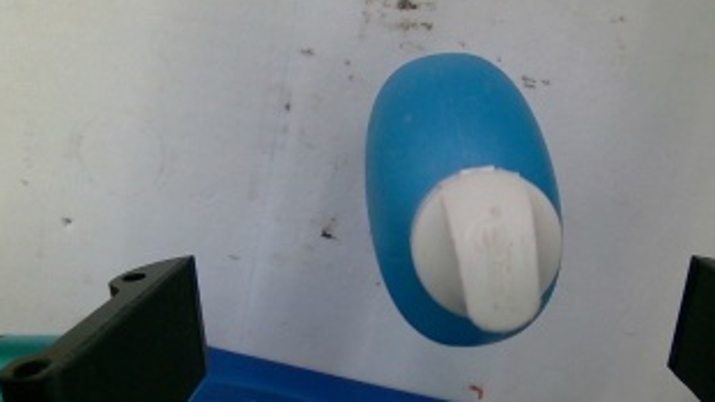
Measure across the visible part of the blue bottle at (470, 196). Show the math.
Actual size ≈ 4.9 cm
Edges: (368, 214), (554, 183)
Apparent size = √((554 − 368)² + (214 − 183)²) = 189 px
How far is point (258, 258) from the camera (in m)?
0.30
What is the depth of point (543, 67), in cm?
28.1
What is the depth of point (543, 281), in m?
0.10
